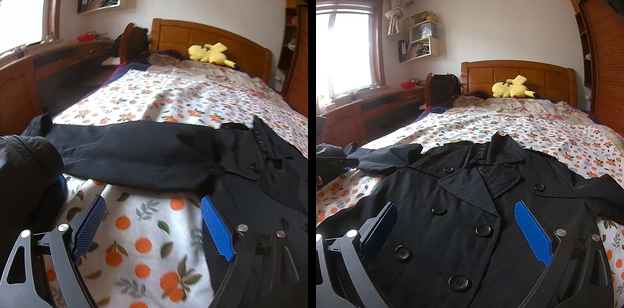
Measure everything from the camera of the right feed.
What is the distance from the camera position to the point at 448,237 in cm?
19.7

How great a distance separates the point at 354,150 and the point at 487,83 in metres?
1.63

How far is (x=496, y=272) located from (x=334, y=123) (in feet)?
4.25

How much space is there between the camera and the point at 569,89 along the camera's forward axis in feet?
4.45

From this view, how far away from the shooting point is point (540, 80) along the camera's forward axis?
1.45 m

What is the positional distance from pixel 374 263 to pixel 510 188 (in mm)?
299

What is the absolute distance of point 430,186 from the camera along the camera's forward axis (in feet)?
1.02

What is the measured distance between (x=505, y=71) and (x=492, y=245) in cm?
185.1

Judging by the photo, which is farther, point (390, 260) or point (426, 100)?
point (426, 100)

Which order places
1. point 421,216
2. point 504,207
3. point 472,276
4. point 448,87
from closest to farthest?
point 472,276 → point 421,216 → point 504,207 → point 448,87

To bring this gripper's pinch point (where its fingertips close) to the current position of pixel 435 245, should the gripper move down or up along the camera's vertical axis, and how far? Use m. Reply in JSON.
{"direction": "down", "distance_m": 0.094}

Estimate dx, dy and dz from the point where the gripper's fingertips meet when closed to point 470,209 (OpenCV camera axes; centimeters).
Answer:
(1.2, 5.9, 12.7)

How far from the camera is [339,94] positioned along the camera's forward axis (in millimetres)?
1049

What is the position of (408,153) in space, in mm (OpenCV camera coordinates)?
(-178, -2, 398)

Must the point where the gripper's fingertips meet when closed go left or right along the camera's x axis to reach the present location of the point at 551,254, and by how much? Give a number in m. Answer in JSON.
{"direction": "right", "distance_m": 0.055}

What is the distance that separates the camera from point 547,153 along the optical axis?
45.3 centimetres

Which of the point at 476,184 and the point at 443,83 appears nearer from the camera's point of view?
the point at 476,184

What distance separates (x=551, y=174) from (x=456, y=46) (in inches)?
82.41

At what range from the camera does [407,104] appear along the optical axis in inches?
59.94

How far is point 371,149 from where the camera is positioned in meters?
0.52

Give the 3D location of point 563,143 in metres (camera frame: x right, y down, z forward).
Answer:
(0.389, -0.047, 0.514)

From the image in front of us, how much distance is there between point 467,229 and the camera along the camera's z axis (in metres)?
0.21

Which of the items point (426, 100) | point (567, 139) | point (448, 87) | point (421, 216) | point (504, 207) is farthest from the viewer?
point (448, 87)

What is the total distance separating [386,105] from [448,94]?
685mm

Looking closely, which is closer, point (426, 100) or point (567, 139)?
point (567, 139)

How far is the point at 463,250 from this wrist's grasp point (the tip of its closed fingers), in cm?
10.7

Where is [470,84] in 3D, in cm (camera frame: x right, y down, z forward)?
(1.6, -90.7, 174.9)
